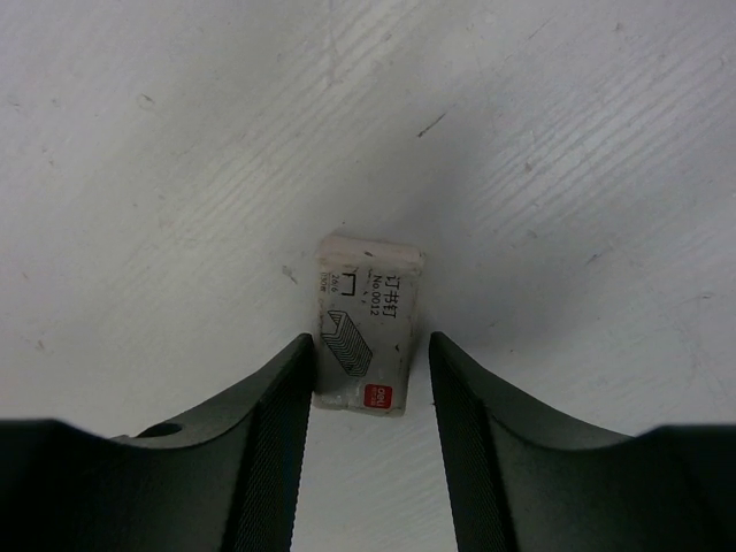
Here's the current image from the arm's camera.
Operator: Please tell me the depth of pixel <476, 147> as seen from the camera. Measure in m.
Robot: 0.128
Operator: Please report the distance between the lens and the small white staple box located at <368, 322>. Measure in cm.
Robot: 13.2
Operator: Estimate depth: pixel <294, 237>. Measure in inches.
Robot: 5.6
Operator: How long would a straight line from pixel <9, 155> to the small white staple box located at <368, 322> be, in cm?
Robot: 12.4
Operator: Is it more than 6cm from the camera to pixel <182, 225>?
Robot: yes
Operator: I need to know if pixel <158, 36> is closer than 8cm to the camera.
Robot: no
